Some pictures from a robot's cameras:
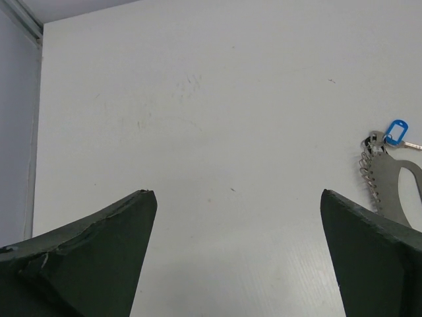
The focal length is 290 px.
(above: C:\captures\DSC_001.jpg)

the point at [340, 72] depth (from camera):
43 cm
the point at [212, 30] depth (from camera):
52 cm
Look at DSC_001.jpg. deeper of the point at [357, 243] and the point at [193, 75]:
the point at [193, 75]
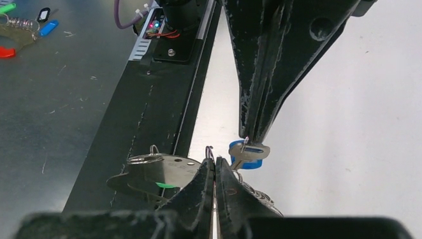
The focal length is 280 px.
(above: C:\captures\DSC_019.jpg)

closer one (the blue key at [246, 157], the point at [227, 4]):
the point at [227, 4]
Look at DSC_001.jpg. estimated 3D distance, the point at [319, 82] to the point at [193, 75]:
21 cm
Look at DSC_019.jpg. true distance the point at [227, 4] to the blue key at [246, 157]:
10 cm
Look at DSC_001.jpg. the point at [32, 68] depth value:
60 cm
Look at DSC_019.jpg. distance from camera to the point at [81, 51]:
54 cm
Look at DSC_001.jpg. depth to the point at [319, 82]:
43 cm
